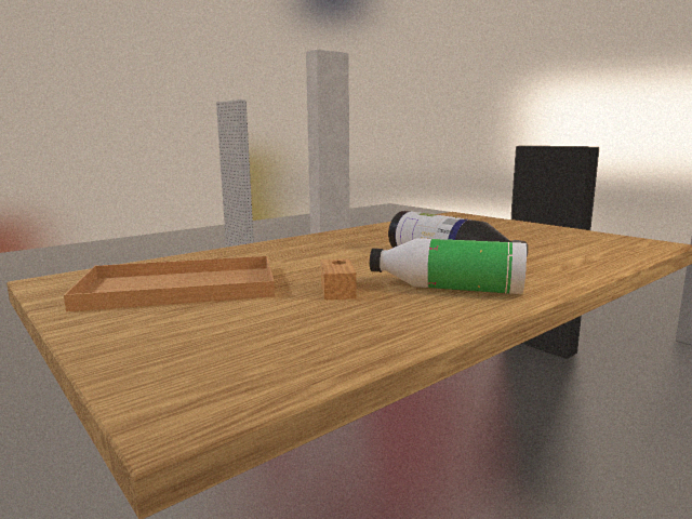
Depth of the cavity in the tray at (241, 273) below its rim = 0.017 meters
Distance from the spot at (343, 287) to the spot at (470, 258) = 0.150 meters
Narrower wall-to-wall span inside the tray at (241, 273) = 0.126 meters
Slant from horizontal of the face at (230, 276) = 0 deg
